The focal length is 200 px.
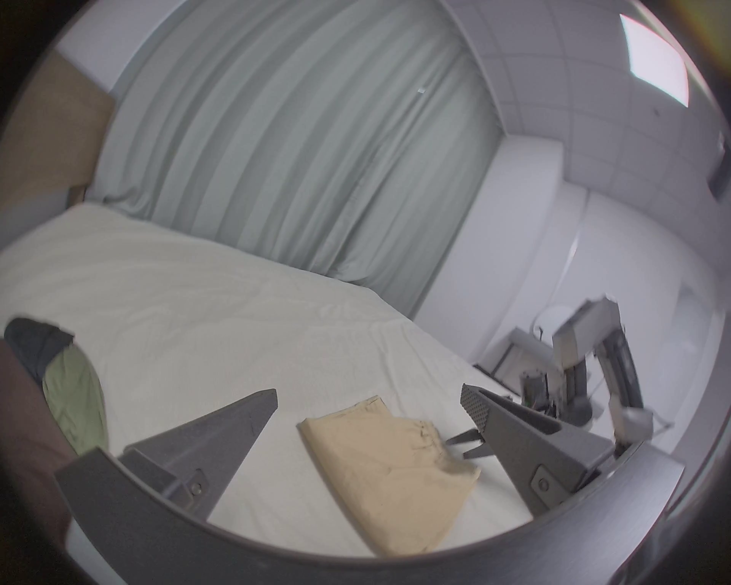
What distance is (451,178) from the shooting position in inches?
63.17

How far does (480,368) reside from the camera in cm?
218.0

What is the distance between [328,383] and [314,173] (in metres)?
1.078

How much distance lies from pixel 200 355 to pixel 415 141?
5.526ft

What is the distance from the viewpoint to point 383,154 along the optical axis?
1.126 metres

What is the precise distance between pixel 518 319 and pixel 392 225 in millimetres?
1931

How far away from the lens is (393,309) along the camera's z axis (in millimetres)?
1446

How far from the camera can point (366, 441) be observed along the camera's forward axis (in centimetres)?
27.1

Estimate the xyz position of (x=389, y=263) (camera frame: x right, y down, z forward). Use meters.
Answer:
(0.210, -0.254, 1.680)

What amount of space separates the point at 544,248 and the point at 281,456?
3017 mm

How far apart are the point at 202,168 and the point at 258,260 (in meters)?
0.549

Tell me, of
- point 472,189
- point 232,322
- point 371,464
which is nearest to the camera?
point 371,464

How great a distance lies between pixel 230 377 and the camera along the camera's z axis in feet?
0.934

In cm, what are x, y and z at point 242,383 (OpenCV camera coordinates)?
(-21.1, 15.6, 28.9)

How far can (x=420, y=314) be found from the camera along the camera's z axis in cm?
218.3

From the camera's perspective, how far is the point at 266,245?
1.053 metres

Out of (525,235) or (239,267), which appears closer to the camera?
(239,267)

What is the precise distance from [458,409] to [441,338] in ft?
5.181

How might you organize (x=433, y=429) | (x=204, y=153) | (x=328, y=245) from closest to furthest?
(x=433, y=429), (x=204, y=153), (x=328, y=245)

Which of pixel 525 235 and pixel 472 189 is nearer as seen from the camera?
pixel 525 235

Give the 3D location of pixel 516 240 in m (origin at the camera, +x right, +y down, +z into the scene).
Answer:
(1.519, -0.526, 1.647)

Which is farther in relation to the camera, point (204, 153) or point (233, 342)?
point (204, 153)

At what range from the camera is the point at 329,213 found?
47.79 inches
